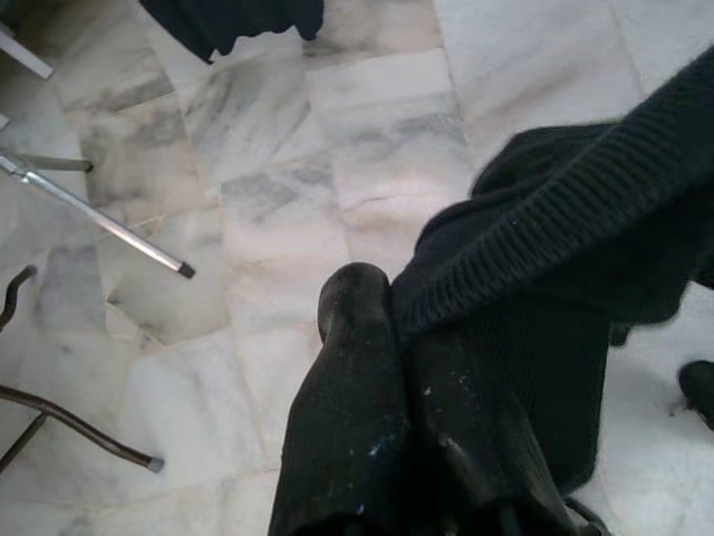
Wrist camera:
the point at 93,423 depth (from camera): 88cm
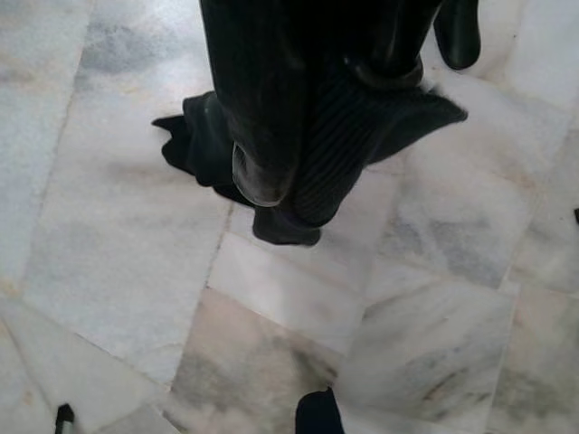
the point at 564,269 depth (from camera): 61cm
